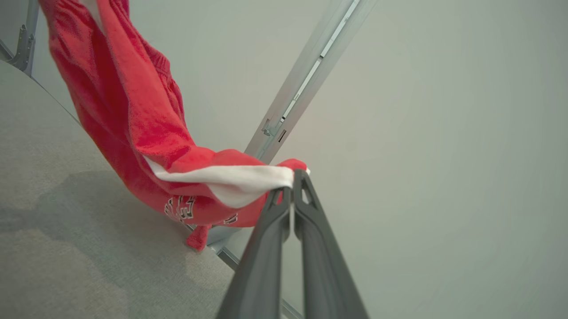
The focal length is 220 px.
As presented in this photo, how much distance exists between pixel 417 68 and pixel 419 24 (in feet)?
0.282

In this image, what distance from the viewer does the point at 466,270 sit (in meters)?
0.477

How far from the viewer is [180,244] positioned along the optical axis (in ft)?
0.860

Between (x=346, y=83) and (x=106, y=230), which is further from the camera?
(x=346, y=83)

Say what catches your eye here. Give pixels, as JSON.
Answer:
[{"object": "white-striped hem", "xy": [239, 175]}]

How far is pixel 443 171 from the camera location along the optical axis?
1.495 ft

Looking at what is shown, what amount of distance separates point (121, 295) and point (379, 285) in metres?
0.568

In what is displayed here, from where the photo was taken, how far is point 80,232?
0.209 meters

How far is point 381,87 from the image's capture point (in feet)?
1.531

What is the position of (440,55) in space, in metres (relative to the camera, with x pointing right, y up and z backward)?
(0.313, 0.207, -0.420)

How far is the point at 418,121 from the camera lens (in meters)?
0.454

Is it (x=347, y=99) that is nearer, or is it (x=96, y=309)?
(x=96, y=309)

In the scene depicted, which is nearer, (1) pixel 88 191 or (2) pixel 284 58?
(1) pixel 88 191

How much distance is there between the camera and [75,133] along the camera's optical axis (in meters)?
0.303

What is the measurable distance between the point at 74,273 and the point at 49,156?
0.529 feet

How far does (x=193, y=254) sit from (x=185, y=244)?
0.052 ft

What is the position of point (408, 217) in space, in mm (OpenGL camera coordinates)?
(287, -132, -496)

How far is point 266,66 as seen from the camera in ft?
1.747
